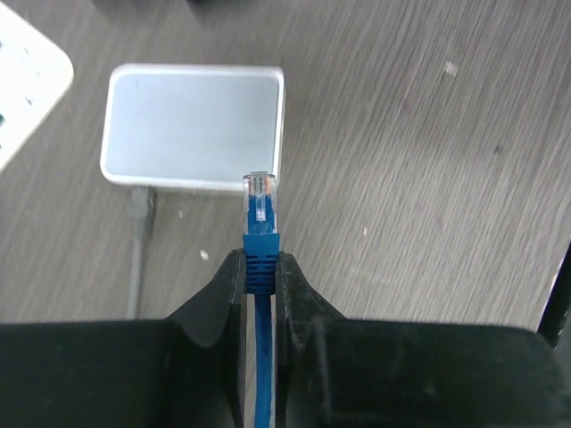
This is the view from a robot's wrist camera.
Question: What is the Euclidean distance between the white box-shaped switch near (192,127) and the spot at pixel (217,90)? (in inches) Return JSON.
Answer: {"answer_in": 1.0}

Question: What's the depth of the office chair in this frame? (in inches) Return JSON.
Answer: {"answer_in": null}

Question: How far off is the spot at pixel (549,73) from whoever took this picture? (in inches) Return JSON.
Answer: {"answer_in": 9.2}

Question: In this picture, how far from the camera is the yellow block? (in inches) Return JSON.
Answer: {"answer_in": null}

